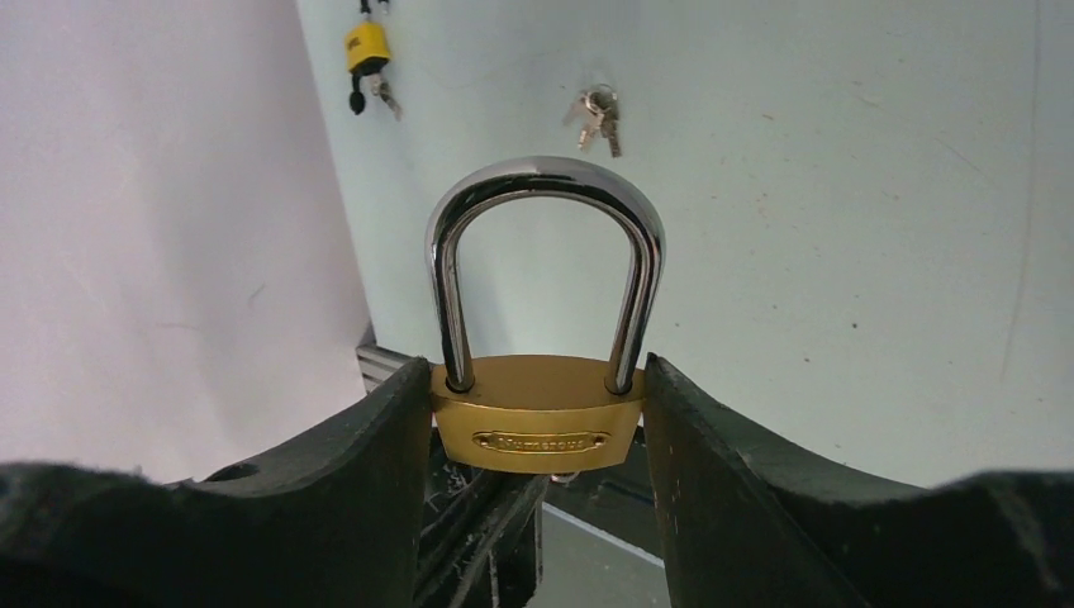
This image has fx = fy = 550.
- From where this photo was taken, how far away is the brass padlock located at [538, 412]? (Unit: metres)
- 0.149 m.
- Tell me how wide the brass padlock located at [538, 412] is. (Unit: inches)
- 2.1 in.
